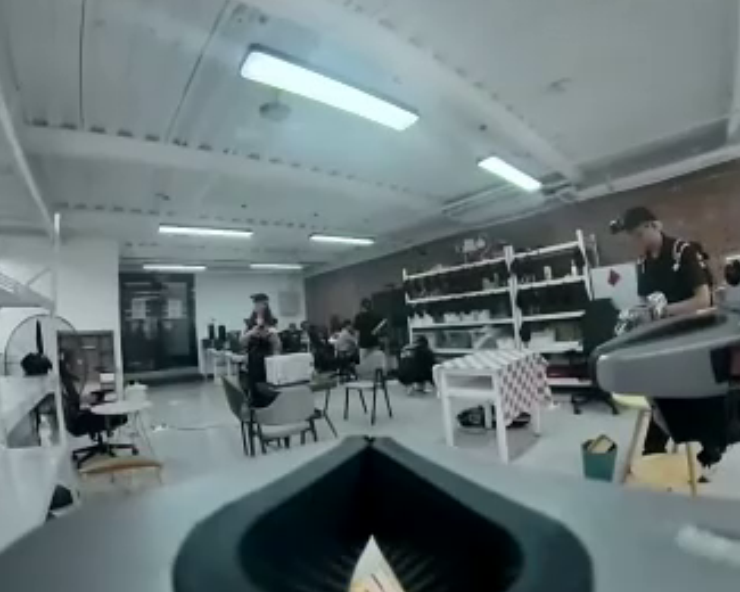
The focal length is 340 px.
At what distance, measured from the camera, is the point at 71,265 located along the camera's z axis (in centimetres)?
400.5

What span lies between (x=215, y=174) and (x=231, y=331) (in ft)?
9.001

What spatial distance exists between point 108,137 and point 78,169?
0.855 m

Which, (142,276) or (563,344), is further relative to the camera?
(142,276)

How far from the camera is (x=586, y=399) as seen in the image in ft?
11.417

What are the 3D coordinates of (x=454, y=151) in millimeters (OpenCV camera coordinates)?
(908, -1537, 3413)

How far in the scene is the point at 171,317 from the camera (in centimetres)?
492.7

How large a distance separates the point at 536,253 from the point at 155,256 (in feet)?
17.784

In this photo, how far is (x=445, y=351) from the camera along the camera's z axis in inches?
203.14

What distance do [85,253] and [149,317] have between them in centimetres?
135.7

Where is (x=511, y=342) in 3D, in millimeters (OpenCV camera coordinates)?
(1904, 648, 4464)

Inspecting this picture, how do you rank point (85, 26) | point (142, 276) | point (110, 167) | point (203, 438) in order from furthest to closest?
point (142, 276) → point (203, 438) → point (110, 167) → point (85, 26)

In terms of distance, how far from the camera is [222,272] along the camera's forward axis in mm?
5205

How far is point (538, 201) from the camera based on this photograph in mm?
4387

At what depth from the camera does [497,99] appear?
2.467 m

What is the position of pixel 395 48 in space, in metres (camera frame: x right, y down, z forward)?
(0.155, -1.460, 1.735)

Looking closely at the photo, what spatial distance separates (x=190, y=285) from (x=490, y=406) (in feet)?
15.127

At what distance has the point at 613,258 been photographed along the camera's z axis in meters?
3.826

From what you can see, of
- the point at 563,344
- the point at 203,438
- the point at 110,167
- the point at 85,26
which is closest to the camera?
the point at 85,26

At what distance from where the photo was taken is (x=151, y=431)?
3.563m

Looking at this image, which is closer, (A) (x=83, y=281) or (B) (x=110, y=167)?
(B) (x=110, y=167)

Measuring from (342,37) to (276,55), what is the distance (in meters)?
0.368
